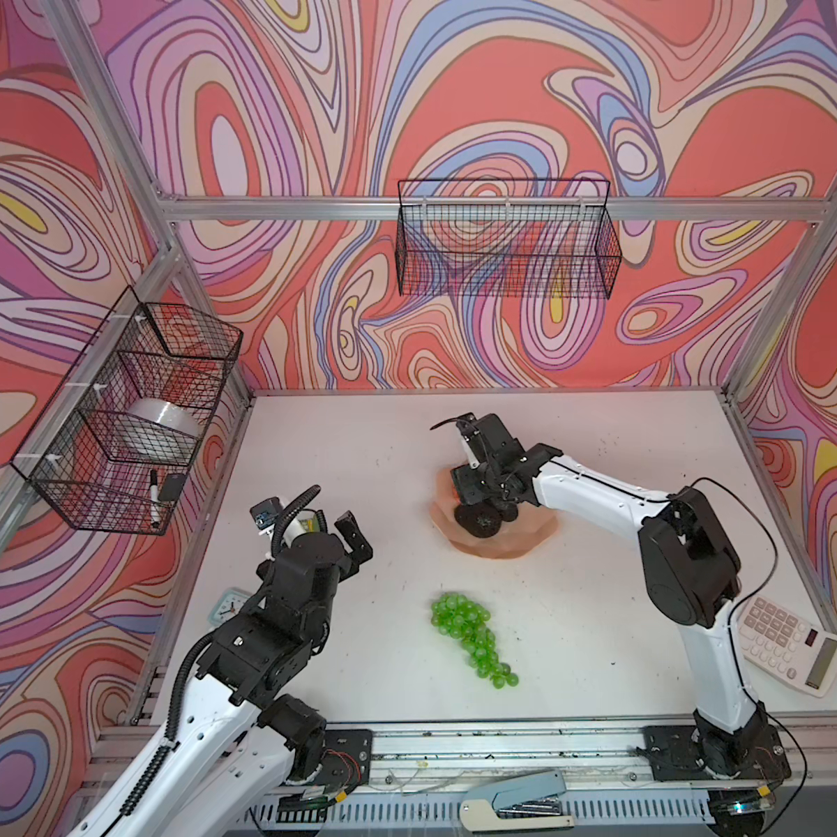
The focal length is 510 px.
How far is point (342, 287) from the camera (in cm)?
106.7
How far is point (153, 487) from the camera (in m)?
0.744
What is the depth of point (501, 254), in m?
1.026
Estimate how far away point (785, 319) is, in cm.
109.2
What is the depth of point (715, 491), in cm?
107.1
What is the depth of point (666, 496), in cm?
57.9
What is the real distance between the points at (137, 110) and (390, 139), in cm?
39.4
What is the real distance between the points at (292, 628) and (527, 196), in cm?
81.4
